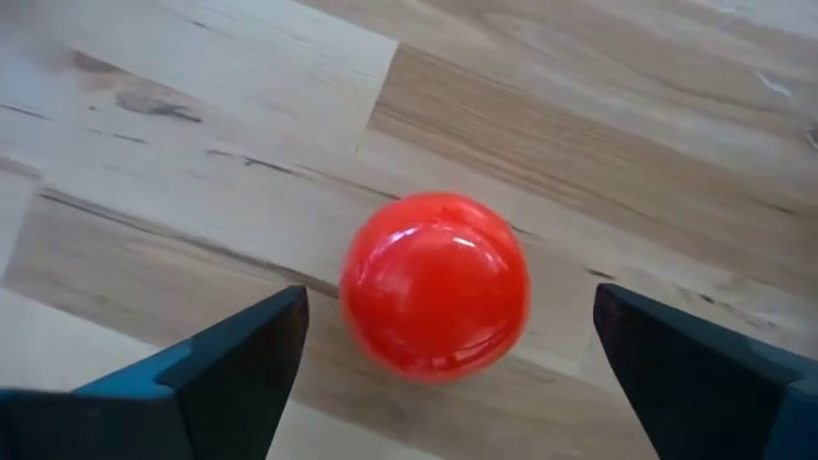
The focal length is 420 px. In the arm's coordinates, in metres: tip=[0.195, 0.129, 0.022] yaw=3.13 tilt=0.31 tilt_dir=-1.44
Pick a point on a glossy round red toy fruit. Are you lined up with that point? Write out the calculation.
Glossy round red toy fruit: at (435, 284)
Spot straight below the gripper: (455, 299)
Offset right in the picture: about -0.006 m
Offset up in the picture: about 0.004 m
Picture right, in the arm's axes = (cos(yaw), sin(yaw)) = (cos(3.13), sin(3.13)) = (-1.000, 0.012)
Picture up, in the arm's axes = (-sin(yaw), cos(yaw)) = (-0.012, -1.000)
Move = offset right * picture right + offset up * picture up = -0.006 * (-1.000, 0.012) + 0.004 * (-0.012, -1.000) = (0.006, -0.004) m
New position = tip + move = (0.195, 0.129) + (0.006, -0.004) = (0.201, 0.125) m
Distance to move = sqrt(0.006^2 + (-0.004)^2) = 0.007 m
Lined up (within 0.02 m)? 0.007 < 0.02, so yes
